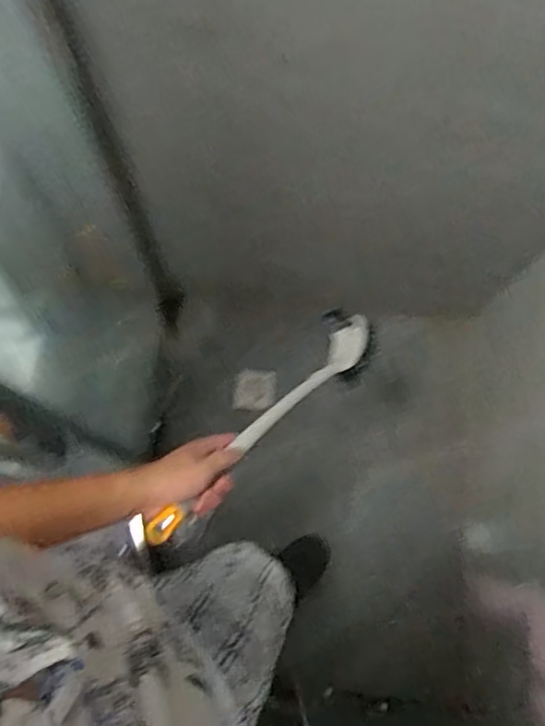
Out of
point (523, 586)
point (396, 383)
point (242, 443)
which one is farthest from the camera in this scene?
point (396, 383)

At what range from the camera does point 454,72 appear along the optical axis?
2.869ft

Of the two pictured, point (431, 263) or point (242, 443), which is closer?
point (242, 443)

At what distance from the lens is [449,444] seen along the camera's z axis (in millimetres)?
1396

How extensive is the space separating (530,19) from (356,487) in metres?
1.045

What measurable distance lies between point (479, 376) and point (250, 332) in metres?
0.580

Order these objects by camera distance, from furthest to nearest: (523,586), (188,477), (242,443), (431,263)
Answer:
(431,263)
(523,586)
(242,443)
(188,477)

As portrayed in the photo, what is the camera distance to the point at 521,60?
818 mm

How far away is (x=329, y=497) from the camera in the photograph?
4.969 ft

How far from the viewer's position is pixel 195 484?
0.622 metres

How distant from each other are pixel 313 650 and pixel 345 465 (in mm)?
461

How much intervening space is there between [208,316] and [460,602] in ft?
2.911

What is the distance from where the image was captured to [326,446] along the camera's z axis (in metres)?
1.544

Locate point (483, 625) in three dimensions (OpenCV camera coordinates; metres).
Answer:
(0.438, 0.545, 1.182)

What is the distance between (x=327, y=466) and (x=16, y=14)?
1.120 m

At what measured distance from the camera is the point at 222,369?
1.603m

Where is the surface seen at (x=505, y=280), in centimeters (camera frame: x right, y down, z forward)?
(49.6, -17.3, 127.4)

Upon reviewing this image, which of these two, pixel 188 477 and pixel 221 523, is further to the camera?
pixel 221 523

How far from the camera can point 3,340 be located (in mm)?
1116

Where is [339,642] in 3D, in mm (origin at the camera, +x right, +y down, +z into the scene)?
(161, 674, 1370)

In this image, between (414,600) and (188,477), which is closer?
(188,477)

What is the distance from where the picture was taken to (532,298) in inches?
48.57

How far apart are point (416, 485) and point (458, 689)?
455mm
